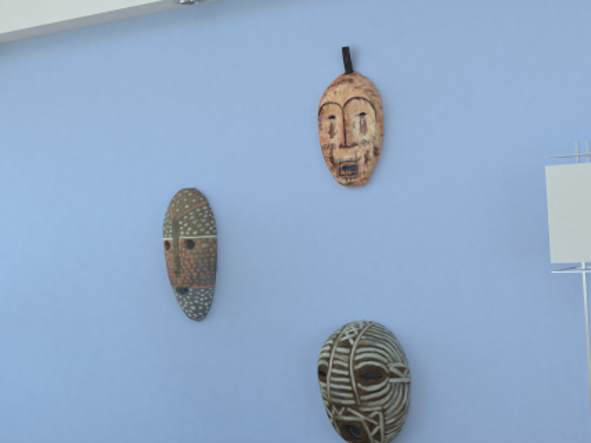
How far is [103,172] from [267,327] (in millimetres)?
1046

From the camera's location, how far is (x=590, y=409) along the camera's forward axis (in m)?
4.06

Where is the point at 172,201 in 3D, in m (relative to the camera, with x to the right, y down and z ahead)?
(-0.50, -0.08, 4.93)

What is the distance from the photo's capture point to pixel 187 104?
4.93 meters

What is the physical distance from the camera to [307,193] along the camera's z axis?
463cm

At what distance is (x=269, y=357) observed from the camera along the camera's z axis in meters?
4.77

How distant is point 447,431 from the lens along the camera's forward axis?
14.3 feet

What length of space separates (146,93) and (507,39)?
5.25ft

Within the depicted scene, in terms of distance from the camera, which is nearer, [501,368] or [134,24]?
[501,368]

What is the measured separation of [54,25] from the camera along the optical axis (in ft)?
16.8

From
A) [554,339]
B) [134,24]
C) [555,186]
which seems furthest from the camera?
[134,24]

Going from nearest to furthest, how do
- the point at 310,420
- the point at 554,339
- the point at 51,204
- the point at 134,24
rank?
the point at 554,339 < the point at 310,420 < the point at 134,24 < the point at 51,204

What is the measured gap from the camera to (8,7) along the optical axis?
519 cm

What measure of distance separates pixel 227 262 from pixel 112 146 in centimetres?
76

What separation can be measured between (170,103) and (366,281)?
1140 millimetres

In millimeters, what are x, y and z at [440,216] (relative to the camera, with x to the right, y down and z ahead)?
(505, -17, 4323)

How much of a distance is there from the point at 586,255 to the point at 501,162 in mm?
541

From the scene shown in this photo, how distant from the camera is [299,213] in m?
4.65

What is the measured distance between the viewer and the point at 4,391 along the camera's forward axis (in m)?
5.62

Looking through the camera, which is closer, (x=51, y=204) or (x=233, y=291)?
(x=233, y=291)

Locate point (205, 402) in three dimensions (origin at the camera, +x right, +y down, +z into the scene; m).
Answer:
(-0.37, 0.73, 4.96)

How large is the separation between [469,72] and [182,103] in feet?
4.16
